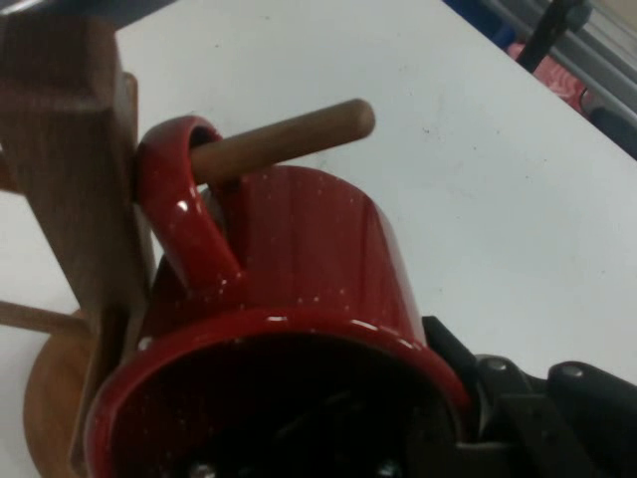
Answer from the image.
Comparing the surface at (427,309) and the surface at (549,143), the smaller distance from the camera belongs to the surface at (427,309).
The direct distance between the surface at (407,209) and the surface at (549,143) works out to 16.4 cm.
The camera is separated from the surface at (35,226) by 43.0 cm.
